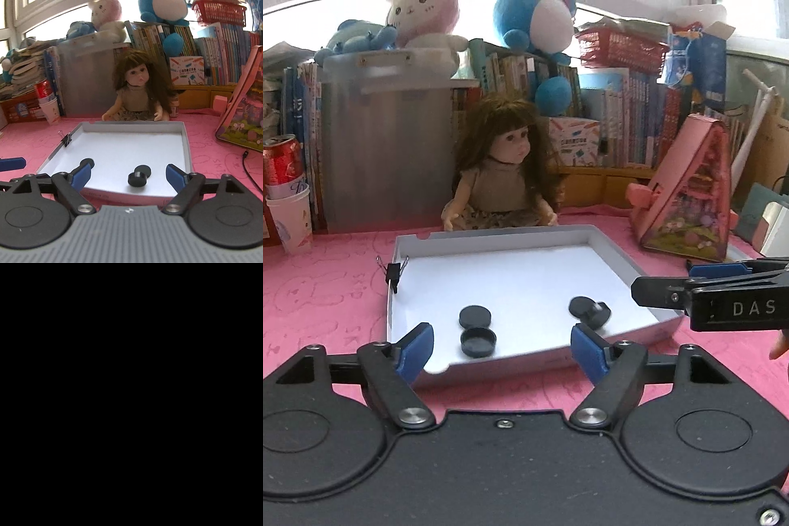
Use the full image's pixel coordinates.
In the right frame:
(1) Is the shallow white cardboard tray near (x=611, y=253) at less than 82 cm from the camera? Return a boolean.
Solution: True
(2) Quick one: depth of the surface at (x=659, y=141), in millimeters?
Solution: From the viewpoint of this photo, the surface at (x=659, y=141) is 670 mm away.
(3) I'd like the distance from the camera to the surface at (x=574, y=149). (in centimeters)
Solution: The camera is separated from the surface at (x=574, y=149) by 56.7 cm.
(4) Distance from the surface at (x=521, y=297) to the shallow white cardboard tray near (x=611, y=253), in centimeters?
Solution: The Euclidean distance from the shallow white cardboard tray near (x=611, y=253) to the surface at (x=521, y=297) measures 16.3 cm.
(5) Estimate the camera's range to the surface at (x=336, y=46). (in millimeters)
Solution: The range from the camera to the surface at (x=336, y=46) is 350 mm.
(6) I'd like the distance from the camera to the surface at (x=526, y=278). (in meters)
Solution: The surface at (x=526, y=278) is at a depth of 0.391 m.
